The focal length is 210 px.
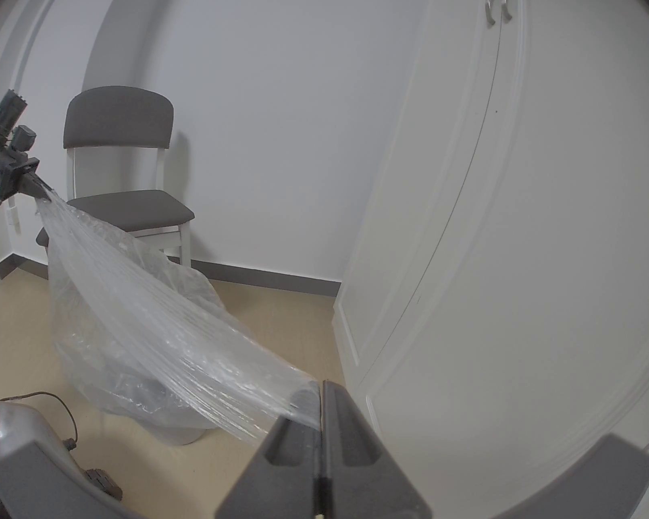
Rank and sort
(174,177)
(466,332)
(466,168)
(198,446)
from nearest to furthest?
1. (466,332)
2. (466,168)
3. (198,446)
4. (174,177)

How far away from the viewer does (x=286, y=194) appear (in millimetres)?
855

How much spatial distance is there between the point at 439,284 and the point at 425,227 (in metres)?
0.122

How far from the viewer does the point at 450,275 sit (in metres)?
0.310

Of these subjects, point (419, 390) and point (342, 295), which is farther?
point (342, 295)

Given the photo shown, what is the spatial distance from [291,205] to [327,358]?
2.091ft

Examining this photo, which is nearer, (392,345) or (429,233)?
(429,233)

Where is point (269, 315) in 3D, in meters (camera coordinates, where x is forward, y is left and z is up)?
(0.853, 0.233, -0.237)

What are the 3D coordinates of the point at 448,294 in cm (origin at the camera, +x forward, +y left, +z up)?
(30.5, -20.0, -5.3)

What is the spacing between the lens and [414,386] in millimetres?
321

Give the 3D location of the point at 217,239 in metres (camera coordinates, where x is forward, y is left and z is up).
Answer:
(0.888, 0.488, 0.095)

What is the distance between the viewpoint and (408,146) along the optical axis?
1.625 ft

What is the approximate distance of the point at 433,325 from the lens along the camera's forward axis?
1.053ft

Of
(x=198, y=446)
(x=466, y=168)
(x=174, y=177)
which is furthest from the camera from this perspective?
(x=174, y=177)

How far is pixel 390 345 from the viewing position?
426 millimetres

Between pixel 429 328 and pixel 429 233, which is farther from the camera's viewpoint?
pixel 429 233

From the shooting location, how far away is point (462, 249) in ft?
0.961

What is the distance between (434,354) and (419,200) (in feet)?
1.021

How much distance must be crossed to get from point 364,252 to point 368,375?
368 millimetres

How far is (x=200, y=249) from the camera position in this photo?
0.892 meters

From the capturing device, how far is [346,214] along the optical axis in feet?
3.048

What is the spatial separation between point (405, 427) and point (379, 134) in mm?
965

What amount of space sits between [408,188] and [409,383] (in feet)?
1.401
